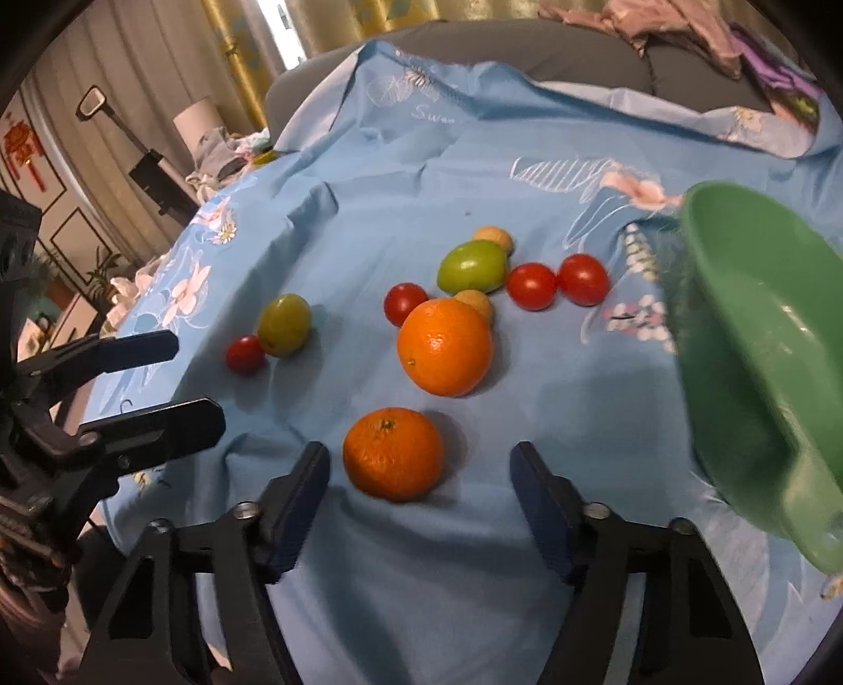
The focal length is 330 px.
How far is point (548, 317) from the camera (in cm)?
17.7
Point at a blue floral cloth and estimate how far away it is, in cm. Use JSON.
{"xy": [440, 590], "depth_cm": 10.4}
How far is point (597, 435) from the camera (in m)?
0.121
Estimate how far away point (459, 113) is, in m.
0.422
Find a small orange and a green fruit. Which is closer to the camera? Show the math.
Small orange: at (393, 450), depth ≈ 11.9 cm
Green fruit: at (475, 265), depth ≈ 18.0 cm
Comparison: 11.9 < 18.0
Closer: small orange
